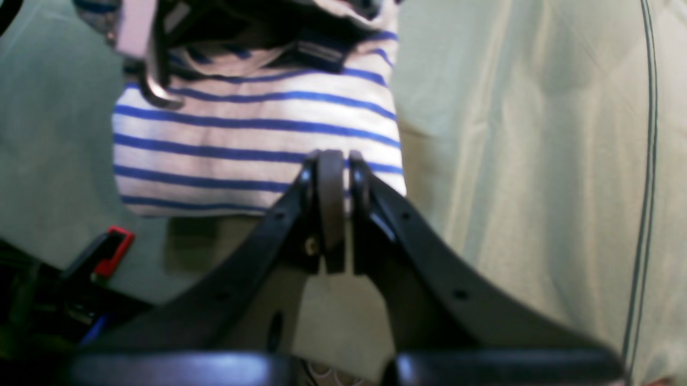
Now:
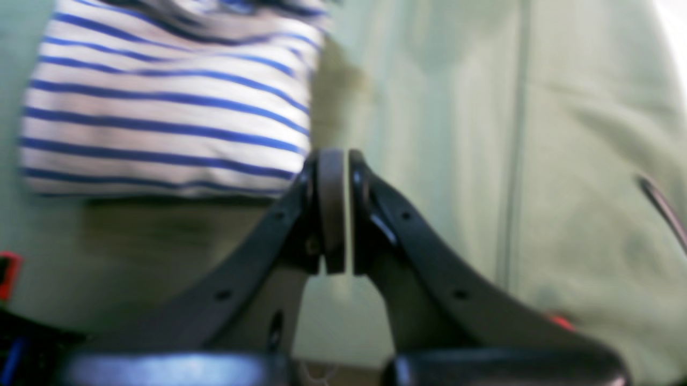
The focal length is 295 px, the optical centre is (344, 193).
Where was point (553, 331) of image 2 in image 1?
on the gripper
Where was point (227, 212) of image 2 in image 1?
hidden
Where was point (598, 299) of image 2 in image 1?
out of view
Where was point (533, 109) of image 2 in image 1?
[664, 149]
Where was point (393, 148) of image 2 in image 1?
[502, 174]
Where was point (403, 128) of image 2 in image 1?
[515, 153]
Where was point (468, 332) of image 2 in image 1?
on the gripper
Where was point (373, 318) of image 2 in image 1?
hidden
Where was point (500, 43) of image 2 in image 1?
[629, 72]
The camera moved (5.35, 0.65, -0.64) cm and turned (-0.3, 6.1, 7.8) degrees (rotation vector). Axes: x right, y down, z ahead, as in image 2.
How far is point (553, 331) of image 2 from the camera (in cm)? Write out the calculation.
In image 1: it moves with the camera, so can't triangulate
Depth ~ 4.9 cm
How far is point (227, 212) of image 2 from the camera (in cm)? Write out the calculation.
In image 1: hidden, so can't triangulate
Depth ~ 21.6 cm
